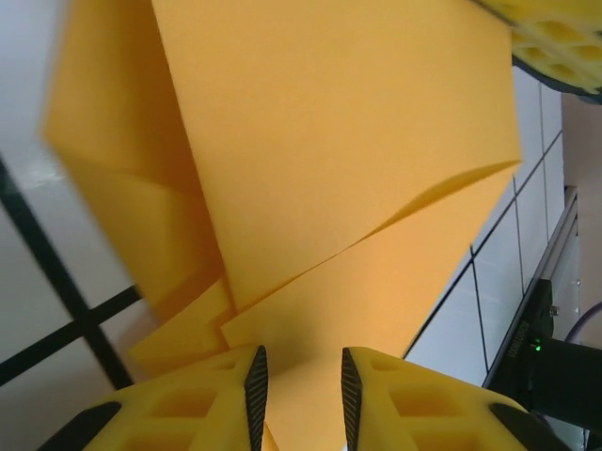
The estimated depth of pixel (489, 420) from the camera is 58 millimetres.
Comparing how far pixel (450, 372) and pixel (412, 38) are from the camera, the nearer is pixel (412, 38).
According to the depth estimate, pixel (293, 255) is 98 millimetres from the camera.
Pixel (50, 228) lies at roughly 74 millimetres from the camera.
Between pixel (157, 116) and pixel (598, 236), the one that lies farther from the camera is pixel (598, 236).
